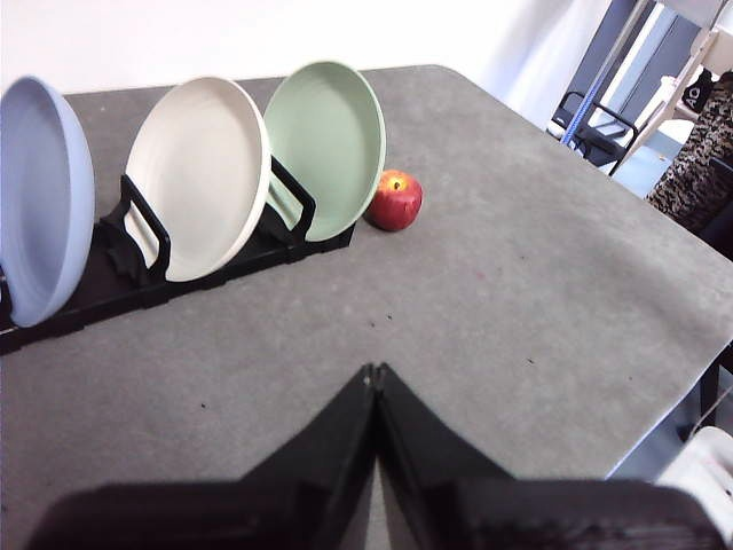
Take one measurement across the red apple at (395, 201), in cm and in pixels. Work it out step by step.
True span: about 7.5 cm
Endpoints: (384, 230), (407, 174)
Apparent span = sqrt((407 - 384)^2 + (230 - 174)^2) = 61 px
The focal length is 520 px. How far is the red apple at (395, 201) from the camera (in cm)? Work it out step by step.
Distance = focal length * true span / apparent span = 520 * 7.5 / 61 = 63.9 cm
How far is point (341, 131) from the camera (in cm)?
57.9
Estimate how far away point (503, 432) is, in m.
0.51
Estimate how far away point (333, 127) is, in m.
0.59
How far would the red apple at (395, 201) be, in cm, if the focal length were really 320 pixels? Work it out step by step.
Distance = focal length * true span / apparent span = 320 * 7.5 / 61 = 39.3 cm
